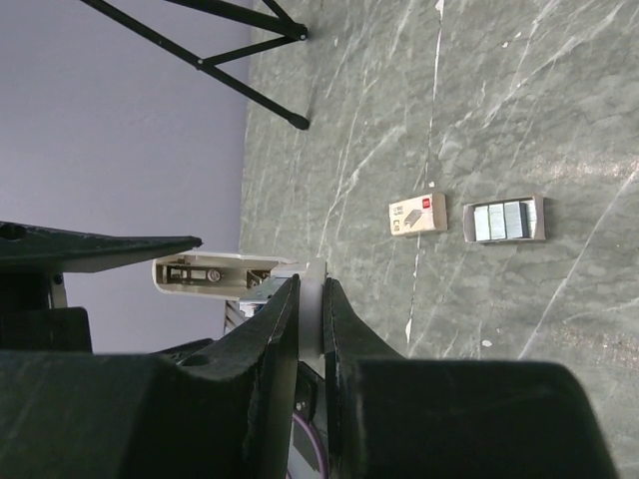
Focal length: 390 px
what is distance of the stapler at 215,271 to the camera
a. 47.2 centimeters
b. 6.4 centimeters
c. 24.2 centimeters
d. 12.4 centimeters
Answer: c.
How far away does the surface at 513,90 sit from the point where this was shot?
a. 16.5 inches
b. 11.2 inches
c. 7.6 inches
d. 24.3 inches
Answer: b.
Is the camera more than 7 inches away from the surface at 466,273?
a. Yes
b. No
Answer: a.
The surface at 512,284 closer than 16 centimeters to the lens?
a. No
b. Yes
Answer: a.
